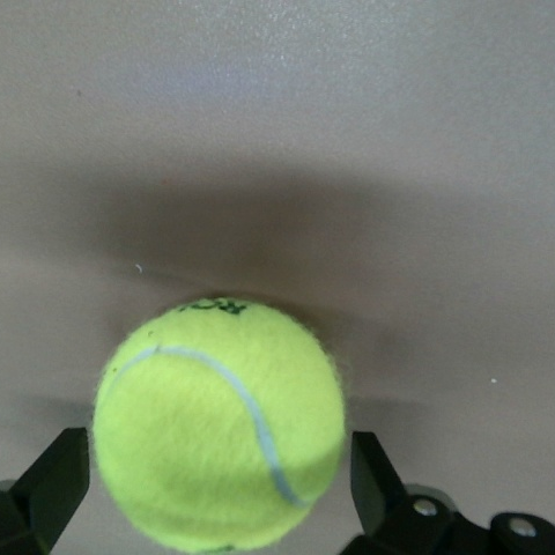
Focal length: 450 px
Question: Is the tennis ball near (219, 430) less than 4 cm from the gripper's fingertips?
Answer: Nope

